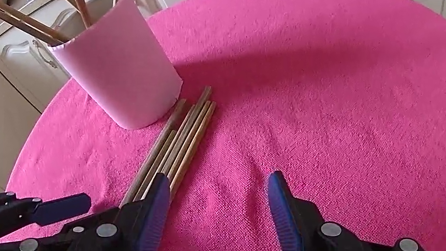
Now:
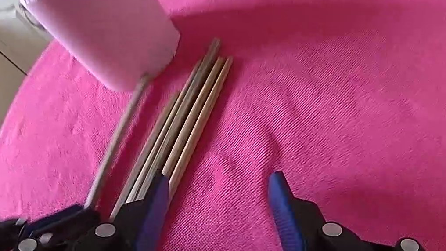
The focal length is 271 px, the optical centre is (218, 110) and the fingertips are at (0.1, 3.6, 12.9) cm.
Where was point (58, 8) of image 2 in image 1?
[80, 56]
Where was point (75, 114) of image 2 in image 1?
[90, 147]
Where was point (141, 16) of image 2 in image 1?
[149, 64]
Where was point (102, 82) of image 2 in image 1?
[115, 120]
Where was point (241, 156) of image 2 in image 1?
[230, 183]
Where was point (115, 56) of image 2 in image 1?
[126, 99]
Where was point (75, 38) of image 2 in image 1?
[93, 83]
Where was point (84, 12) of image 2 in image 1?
[102, 61]
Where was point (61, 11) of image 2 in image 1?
[83, 59]
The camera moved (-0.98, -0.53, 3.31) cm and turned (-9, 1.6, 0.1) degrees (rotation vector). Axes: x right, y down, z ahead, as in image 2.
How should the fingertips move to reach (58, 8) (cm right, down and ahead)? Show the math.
In image 1: (80, 56)
Lens distortion: too large to triangulate
Depth by eye ≈ 13.2 cm
Right of the camera ≈ -9.6 cm
Down from the camera ≈ -6.1 cm
Offset = (right, down, depth) - fingertips = (-9.6, -6.1, 13.2) - (0.1, 3.6, 12.9) = (-9.7, -9.7, 0.3) cm
Is that point where the fingertips would close? no
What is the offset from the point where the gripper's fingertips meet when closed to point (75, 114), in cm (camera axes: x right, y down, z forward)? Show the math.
In image 1: (90, 147)
Lens distortion: too large to triangulate
Depth by eye ≈ 21.3 cm
Right of the camera ≈ -12.5 cm
Down from the camera ≈ 0.4 cm
Offset = (right, down, depth) - fingertips = (-12.5, 0.4, 21.3) - (0.1, 3.6, 12.9) = (-12.6, -3.2, 8.4) cm
Is that point where the fingertips would close? no
